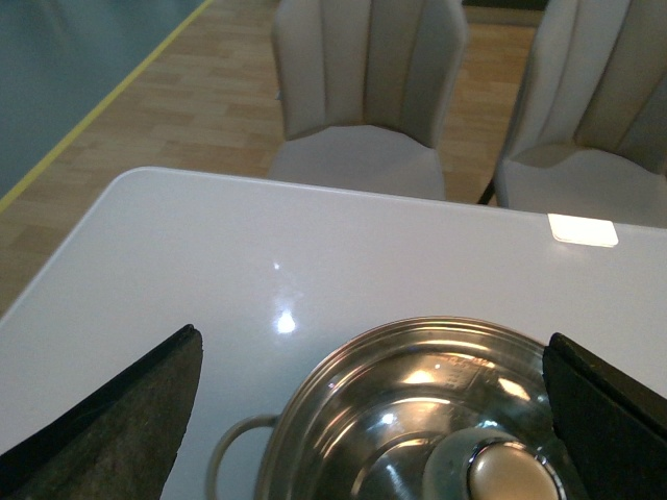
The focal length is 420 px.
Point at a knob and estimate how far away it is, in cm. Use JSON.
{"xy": [508, 469], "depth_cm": 19.2}
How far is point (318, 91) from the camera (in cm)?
117.6
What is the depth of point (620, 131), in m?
1.119
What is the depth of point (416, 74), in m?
1.093
